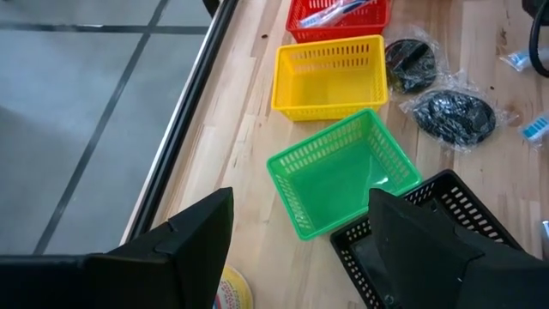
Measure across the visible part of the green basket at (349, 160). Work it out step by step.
Physical size ≈ 15.0 cm
Edge pixels: (283, 202), (397, 143)
Size in pixels = √((397 − 283)² + (202 − 143)²) = 128 px
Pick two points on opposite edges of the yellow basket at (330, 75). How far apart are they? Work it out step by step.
Physical size ≈ 11.5 cm
Edge pixels: (324, 41), (332, 118)
Size in pixels = √((332 − 324)² + (118 − 41)²) = 77 px
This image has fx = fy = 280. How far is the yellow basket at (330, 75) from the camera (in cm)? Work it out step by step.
Distance from the camera = focal length × physical size / size in pixels = 280 × 11.5 / 77 = 41.8 cm
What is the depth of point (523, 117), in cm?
35.1
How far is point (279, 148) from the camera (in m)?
0.423
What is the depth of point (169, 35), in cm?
190.2
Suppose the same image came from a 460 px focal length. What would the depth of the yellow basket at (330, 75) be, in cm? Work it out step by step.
Distance from the camera = focal length × physical size / size in pixels = 460 × 11.5 / 77 = 68.7 cm
